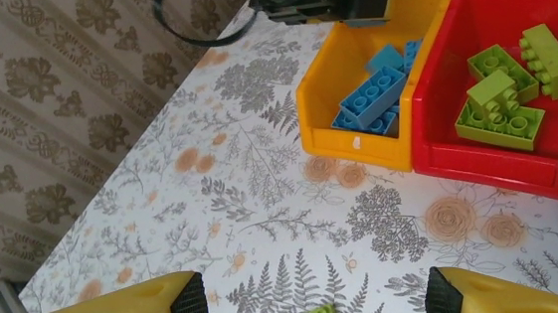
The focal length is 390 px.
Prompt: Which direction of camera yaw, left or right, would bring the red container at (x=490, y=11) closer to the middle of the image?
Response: Right.

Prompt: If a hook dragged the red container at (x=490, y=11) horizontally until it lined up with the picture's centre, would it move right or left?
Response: Left.

